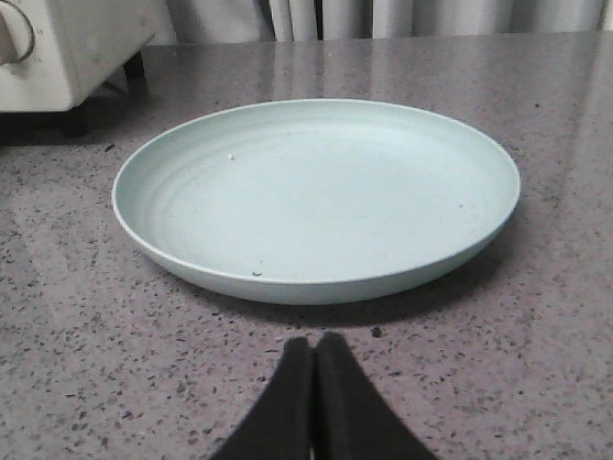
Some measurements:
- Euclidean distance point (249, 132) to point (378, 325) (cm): 18.5
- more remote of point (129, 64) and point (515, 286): point (129, 64)
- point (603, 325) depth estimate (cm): 20.6
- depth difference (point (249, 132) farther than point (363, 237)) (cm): 9.2
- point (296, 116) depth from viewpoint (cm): 35.9
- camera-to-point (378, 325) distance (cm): 21.1
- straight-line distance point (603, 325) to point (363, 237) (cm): 10.7
